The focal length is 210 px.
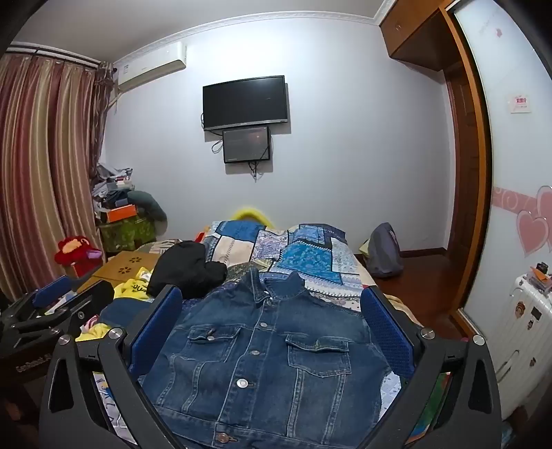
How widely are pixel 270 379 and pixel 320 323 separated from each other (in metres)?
0.242

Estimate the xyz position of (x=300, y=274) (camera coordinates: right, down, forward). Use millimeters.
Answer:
(105, 154, 709)

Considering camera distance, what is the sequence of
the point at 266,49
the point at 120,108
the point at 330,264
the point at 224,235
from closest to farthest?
the point at 330,264 < the point at 224,235 < the point at 266,49 < the point at 120,108

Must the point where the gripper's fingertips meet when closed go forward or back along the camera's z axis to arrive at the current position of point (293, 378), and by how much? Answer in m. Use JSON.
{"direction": "forward", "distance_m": 0.134}

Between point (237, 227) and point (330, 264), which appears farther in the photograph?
point (237, 227)

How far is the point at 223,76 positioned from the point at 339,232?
162.7cm

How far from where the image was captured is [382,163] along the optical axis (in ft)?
5.304

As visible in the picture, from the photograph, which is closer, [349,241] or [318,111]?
[318,111]

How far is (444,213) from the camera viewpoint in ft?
5.467

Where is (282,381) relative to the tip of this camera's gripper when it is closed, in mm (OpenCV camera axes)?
(18, 192, 129)

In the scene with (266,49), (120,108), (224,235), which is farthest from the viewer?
(120,108)

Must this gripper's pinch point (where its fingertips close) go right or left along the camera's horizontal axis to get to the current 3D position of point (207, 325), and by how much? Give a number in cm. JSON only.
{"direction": "left", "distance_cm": 14.6}

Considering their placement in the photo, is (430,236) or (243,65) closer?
(243,65)

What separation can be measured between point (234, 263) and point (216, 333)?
1.698 ft

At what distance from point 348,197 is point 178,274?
5.003 ft

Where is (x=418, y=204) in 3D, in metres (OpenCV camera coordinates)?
(1.437, -0.232, 1.679)

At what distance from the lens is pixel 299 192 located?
177.1 centimetres

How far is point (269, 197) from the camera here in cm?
180.7

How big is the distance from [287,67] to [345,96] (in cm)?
55.6

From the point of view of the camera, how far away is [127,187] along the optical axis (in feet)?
5.356

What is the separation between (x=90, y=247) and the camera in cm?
102.2

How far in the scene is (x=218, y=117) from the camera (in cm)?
157.6

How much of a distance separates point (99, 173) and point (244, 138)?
5.302 feet

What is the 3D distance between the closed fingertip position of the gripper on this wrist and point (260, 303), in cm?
43.5

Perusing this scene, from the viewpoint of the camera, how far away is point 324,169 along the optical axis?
169.2 centimetres

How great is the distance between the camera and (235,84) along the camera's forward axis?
1477 millimetres

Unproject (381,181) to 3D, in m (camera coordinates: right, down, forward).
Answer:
(0.988, -0.417, 1.665)
